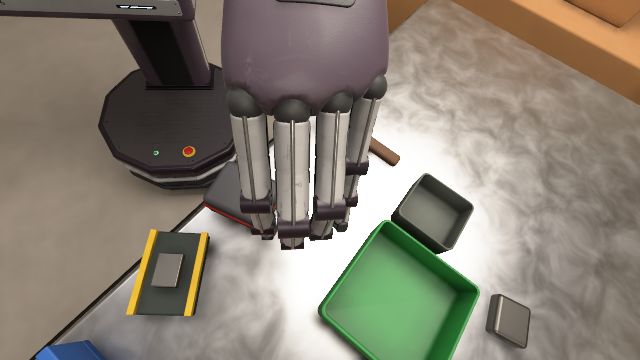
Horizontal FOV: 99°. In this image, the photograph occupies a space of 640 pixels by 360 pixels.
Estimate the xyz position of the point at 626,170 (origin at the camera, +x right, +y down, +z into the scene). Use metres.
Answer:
(0.590, -0.018, 0.531)

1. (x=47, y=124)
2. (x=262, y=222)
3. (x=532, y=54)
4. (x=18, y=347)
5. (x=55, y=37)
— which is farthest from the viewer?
(x=55, y=37)

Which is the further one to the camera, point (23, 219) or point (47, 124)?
point (47, 124)

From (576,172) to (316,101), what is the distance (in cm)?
62.2

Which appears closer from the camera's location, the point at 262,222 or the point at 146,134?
the point at 262,222

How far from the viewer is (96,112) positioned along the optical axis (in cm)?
140.2

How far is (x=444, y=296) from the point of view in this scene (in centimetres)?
38.6

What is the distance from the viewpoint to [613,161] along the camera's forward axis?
537mm

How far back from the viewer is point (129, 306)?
31.9cm

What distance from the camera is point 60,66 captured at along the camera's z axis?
4.902 feet

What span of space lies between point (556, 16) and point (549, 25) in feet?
0.122

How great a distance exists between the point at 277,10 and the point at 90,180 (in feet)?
5.047

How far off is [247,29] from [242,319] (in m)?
0.343

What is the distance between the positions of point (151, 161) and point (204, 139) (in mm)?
209

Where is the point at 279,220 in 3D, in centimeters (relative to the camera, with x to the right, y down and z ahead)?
(-2.1, 2.1, 14.0)

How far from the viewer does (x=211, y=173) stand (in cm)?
115.7

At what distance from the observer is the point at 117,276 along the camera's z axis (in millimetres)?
1102

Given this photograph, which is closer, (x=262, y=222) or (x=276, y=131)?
(x=276, y=131)

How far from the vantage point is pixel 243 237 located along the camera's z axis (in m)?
0.391

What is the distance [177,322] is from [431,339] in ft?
1.061

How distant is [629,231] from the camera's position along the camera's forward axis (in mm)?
473

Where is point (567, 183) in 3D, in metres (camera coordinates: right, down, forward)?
(0.449, 0.006, 0.501)

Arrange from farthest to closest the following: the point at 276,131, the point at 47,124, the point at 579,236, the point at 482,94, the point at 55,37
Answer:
the point at 55,37
the point at 47,124
the point at 482,94
the point at 579,236
the point at 276,131
